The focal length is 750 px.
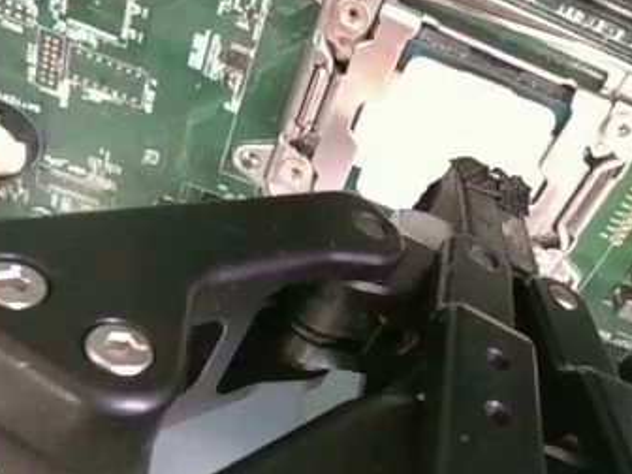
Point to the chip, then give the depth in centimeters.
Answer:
(456,126), 17.9 centimeters

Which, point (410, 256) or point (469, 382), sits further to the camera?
point (410, 256)

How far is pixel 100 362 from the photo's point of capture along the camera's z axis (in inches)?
2.78

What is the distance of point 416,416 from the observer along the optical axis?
3.31 inches

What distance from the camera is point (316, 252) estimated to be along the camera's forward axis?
0.327ft

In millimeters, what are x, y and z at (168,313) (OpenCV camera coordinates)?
(-15, 8, 79)

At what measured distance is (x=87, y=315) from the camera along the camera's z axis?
7.5cm

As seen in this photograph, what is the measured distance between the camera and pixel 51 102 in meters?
0.208

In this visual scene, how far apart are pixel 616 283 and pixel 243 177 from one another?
110 millimetres

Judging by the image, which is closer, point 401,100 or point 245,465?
point 245,465

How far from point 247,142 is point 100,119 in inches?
1.56

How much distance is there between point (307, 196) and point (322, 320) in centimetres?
1.8

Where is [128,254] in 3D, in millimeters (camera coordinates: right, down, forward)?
(-20, 2, 84)

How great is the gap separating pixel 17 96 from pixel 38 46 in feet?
0.057

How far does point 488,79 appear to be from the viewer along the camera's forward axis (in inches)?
6.75

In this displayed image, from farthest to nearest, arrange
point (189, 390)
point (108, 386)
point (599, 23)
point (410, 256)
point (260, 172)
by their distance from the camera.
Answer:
point (260, 172)
point (599, 23)
point (410, 256)
point (189, 390)
point (108, 386)

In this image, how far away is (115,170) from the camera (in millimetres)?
217

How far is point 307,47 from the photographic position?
0.179 m
